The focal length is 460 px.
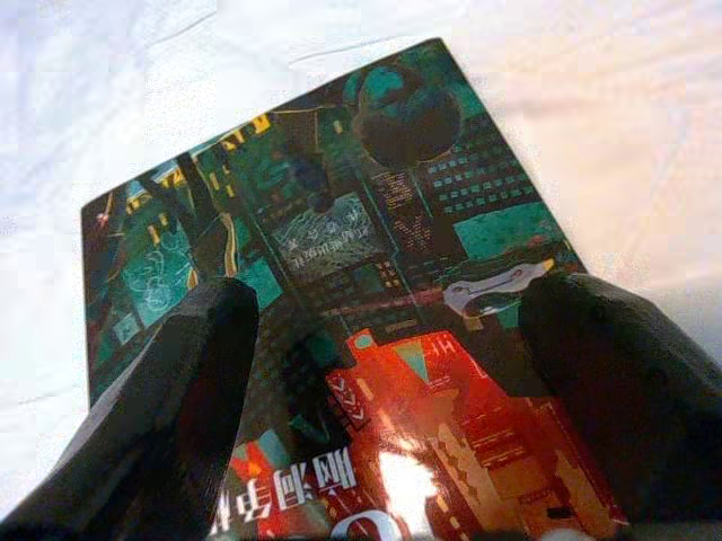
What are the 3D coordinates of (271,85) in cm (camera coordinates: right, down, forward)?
(-3.5, -7.0, 17.7)

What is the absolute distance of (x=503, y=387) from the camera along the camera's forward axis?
9.9 centimetres

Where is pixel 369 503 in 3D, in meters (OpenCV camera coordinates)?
(0.002, 0.050, 0.097)

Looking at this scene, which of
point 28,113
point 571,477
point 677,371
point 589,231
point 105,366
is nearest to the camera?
point 677,371

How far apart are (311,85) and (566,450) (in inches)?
5.45

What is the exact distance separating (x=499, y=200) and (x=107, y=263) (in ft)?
0.430

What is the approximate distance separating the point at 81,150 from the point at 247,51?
0.325 feet

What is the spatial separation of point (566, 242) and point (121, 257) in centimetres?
13.9

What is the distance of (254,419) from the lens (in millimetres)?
112

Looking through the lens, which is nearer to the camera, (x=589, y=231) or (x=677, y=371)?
(x=677, y=371)

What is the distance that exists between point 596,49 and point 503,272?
0.074 m

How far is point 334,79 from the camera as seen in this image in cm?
16.0

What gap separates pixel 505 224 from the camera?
0.115 meters

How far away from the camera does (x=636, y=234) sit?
107mm

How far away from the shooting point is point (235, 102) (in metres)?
0.184

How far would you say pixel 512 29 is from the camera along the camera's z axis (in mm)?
142

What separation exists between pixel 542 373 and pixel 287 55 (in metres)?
0.153

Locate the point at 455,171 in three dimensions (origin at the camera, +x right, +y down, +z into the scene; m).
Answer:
(0.025, -0.026, 0.125)

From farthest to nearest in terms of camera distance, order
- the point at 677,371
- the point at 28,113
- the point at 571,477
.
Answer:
the point at 28,113, the point at 571,477, the point at 677,371

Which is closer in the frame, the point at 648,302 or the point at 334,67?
the point at 648,302

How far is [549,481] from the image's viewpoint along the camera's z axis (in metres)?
0.089

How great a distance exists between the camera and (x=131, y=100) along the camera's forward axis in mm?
223
